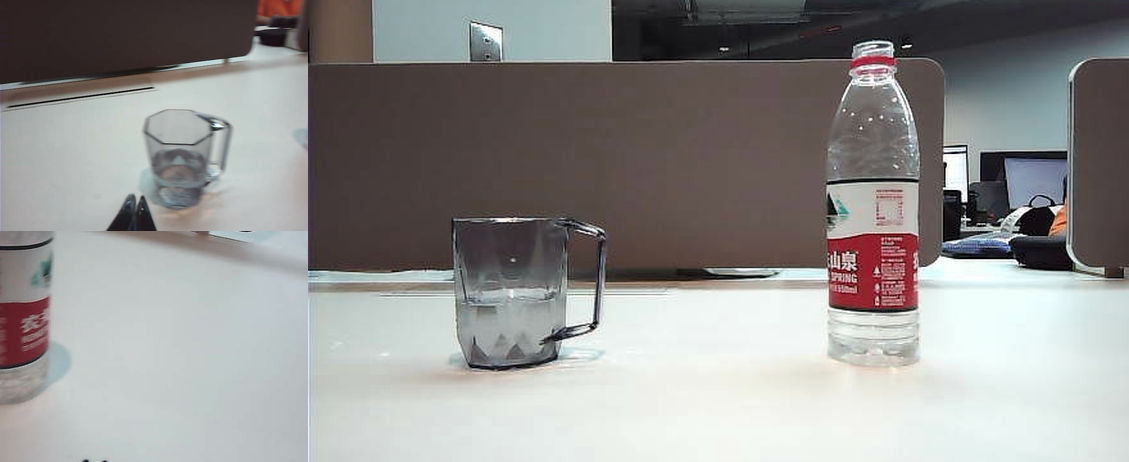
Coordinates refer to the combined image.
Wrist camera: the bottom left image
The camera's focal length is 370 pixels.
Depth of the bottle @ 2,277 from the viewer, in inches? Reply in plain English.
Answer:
Relative to the camera, the bottle @ 2,277 sits at a depth of 8.6 in.
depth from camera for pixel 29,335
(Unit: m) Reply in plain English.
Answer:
From the lens, pixel 29,335 is about 0.254 m away.
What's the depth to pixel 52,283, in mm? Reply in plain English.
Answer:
Looking through the camera, pixel 52,283 is about 447 mm away.
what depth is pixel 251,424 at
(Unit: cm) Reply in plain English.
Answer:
Measured from the camera, pixel 251,424 is 31.5 cm away.
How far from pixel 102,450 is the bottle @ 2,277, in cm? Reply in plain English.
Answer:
Straight-line distance, the bottle @ 2,277 to pixel 102,450: 13.6 cm.
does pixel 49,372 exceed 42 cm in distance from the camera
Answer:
no
